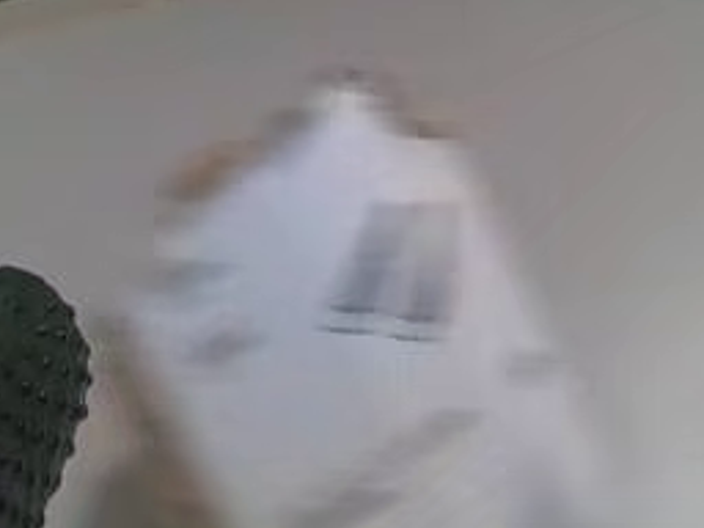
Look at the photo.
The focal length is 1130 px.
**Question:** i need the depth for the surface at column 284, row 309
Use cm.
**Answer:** 23.3 cm

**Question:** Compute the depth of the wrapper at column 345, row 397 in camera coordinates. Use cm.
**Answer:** 23.4 cm

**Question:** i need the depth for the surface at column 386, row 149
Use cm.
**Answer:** 25.3 cm

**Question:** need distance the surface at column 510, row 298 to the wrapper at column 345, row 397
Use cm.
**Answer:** 5.5 cm

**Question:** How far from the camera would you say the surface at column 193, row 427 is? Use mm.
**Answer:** 225 mm

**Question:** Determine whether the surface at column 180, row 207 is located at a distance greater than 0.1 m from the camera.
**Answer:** Yes

